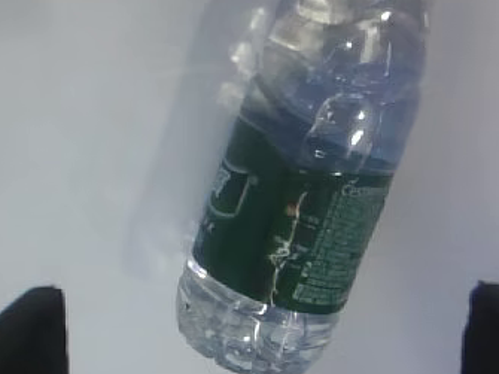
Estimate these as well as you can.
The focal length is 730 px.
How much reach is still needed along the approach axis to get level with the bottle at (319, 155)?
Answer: approximately 4.7 inches
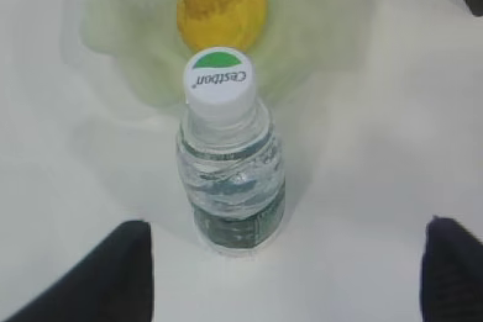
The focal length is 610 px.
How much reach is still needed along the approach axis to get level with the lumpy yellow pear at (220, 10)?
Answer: approximately 12.8 inches
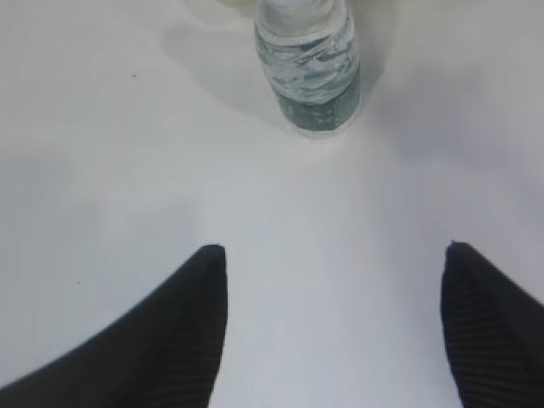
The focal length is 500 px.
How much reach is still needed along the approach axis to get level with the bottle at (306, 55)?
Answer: approximately 6.1 inches
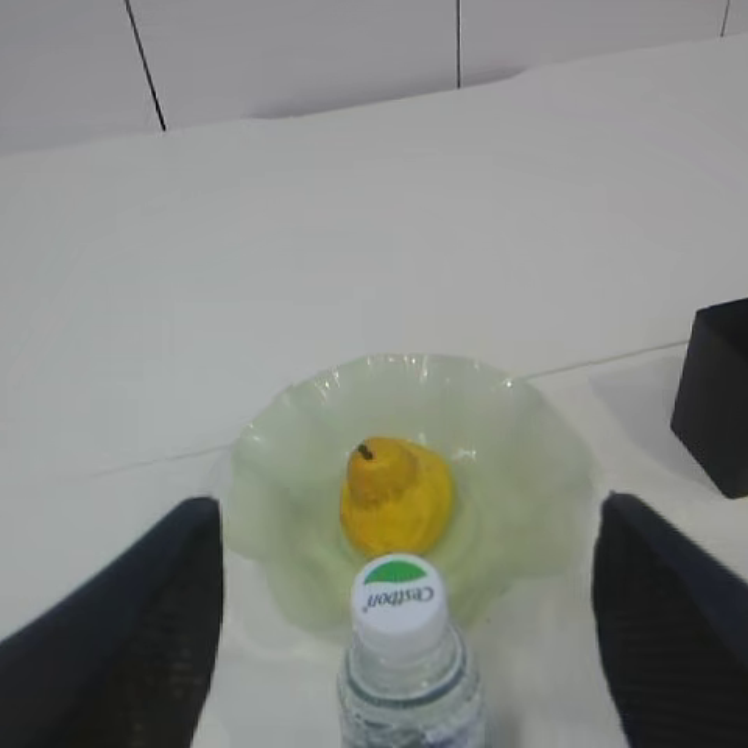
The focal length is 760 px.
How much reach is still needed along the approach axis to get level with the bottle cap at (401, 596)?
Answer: approximately 4.1 inches
